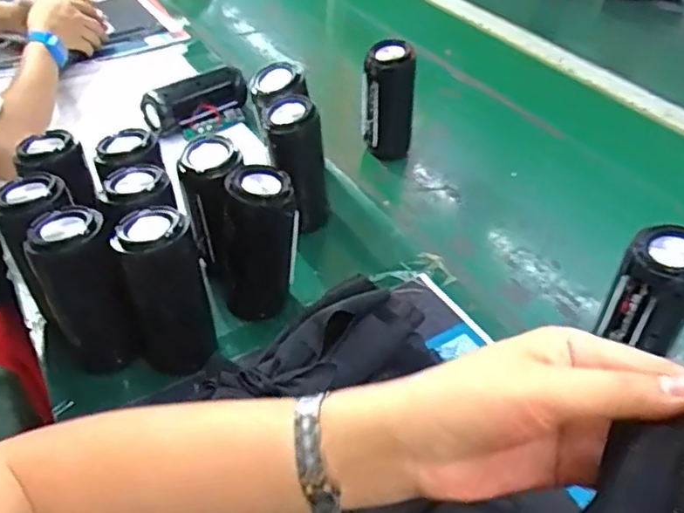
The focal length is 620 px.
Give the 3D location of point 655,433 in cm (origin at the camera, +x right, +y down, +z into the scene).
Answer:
(12.2, 6.9, 24.8)

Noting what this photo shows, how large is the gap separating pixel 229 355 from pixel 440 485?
1.120 feet

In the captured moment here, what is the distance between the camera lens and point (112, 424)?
319 millimetres

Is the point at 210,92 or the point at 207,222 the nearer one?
the point at 207,222

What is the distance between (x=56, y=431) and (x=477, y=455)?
0.21m

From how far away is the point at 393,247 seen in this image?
68.2cm

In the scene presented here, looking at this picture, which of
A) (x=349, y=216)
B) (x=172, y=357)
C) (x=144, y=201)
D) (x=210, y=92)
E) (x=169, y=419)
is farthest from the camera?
(x=210, y=92)

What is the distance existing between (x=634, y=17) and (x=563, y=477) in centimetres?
118.0

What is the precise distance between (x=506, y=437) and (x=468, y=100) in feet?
2.71

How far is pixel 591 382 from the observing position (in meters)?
0.26

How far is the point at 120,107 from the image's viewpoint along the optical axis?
3.146 feet

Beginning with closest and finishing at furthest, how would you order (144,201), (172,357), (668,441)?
(668,441)
(144,201)
(172,357)

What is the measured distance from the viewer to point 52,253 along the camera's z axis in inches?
18.36

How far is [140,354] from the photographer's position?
0.54 m

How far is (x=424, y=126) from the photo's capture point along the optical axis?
1.06 m

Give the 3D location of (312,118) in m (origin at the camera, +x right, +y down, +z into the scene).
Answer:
(-0.029, -0.137, 0.618)

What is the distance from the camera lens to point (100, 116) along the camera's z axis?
917 millimetres

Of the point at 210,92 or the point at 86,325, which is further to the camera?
the point at 210,92

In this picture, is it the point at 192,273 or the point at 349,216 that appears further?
the point at 349,216

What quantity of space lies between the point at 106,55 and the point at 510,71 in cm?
62.5

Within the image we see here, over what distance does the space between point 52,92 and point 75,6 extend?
156mm

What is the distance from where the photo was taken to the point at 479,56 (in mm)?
1021

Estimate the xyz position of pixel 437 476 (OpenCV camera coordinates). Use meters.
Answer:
(0.042, 0.097, 0.276)
